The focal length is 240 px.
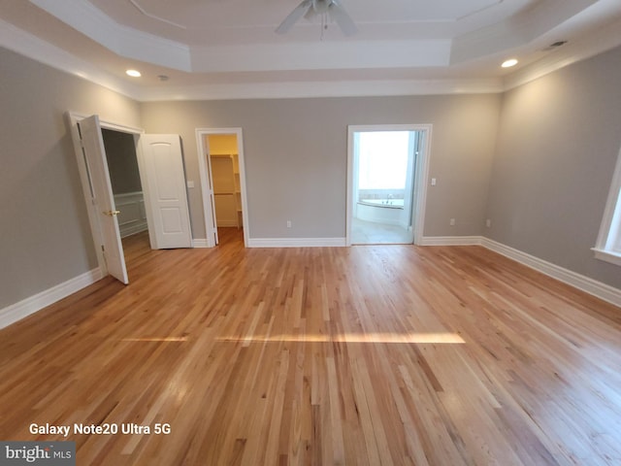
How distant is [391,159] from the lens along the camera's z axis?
8.68m

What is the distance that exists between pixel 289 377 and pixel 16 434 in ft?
4.91

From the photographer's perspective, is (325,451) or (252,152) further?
(252,152)

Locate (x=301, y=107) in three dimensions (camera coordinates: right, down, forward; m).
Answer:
(-0.16, -2.18, 4.20)

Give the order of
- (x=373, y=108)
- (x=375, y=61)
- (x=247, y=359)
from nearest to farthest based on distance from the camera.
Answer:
(x=247, y=359), (x=375, y=61), (x=373, y=108)

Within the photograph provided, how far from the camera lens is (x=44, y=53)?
258 centimetres

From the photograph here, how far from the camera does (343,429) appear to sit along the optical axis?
1.32m

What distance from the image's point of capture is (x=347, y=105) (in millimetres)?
4176

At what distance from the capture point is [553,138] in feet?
10.4

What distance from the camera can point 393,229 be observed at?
6.12 metres

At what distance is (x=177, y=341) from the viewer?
6.74 feet

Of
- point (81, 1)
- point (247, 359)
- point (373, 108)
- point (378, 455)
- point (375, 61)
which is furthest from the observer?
point (373, 108)

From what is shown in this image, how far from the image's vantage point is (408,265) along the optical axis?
12.0 ft

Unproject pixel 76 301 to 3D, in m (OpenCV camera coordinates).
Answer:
(-2.65, 0.77, 2.73)

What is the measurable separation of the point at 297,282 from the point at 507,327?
7.22 ft

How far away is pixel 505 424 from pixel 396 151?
27.8 feet

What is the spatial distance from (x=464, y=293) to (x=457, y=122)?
3066 mm

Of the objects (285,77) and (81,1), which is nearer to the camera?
(81,1)

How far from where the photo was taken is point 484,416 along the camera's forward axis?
138 cm

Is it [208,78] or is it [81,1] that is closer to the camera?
[81,1]

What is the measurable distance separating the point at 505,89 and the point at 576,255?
2.84 meters

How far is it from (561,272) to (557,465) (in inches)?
114

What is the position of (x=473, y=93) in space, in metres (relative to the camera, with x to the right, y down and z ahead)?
(2.76, -2.35, 4.09)
